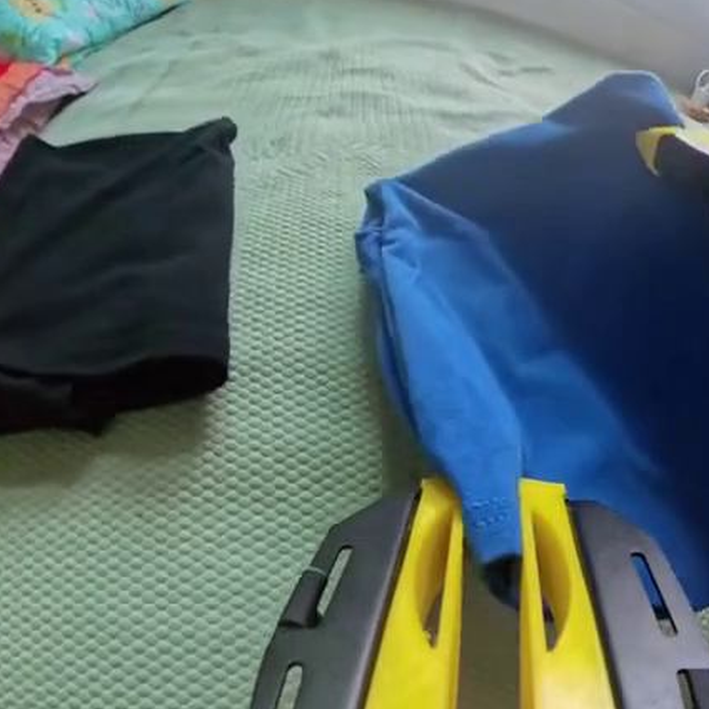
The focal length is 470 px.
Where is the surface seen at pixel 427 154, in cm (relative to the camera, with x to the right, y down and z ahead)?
(8.3, -27.2, 62.2)

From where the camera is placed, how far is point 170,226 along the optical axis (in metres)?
0.443

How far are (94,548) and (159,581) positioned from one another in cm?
5.6

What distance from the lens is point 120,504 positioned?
0.309 meters

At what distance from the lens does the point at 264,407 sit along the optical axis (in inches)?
13.99

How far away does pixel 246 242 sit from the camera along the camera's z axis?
458 millimetres

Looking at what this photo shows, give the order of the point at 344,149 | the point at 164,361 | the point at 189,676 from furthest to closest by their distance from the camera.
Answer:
the point at 344,149 → the point at 164,361 → the point at 189,676

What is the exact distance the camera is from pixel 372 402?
0.364m

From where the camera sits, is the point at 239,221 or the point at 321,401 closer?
the point at 321,401

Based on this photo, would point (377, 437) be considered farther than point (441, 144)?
No

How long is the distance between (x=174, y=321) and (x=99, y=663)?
234mm

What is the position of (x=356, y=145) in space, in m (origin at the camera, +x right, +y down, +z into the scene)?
(-0.010, -0.269, 0.603)

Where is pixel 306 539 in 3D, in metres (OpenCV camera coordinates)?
(-0.036, 0.120, 0.300)

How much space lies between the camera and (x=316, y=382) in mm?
371

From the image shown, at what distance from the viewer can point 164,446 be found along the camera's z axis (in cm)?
33.4

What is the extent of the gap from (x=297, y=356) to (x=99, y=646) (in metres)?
0.252

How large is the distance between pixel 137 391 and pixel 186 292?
8.3cm

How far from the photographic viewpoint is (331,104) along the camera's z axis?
695 millimetres

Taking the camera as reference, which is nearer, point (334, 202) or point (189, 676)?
point (189, 676)

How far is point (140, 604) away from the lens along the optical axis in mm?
269

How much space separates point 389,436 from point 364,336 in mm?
94

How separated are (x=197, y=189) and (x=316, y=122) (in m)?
0.242

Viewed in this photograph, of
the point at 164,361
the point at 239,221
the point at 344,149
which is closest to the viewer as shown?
the point at 164,361
